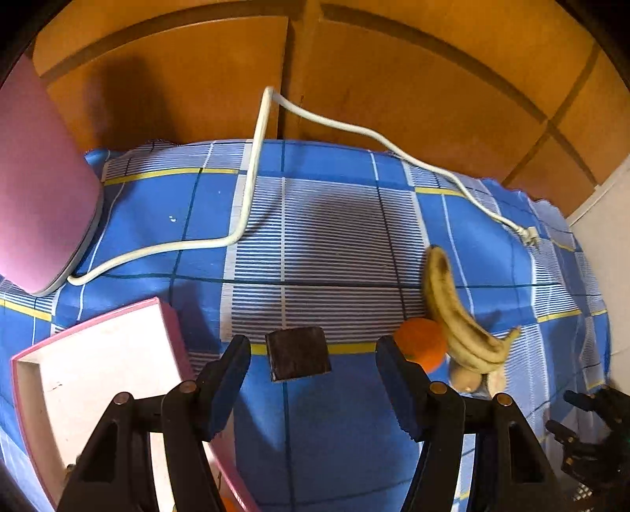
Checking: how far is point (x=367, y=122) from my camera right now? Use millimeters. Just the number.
241

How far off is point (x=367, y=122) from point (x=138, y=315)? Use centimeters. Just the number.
29.4

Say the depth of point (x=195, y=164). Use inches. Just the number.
7.9

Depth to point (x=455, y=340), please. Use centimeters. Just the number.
14.5

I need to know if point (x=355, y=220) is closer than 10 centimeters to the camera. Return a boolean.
false

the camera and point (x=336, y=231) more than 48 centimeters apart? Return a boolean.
false

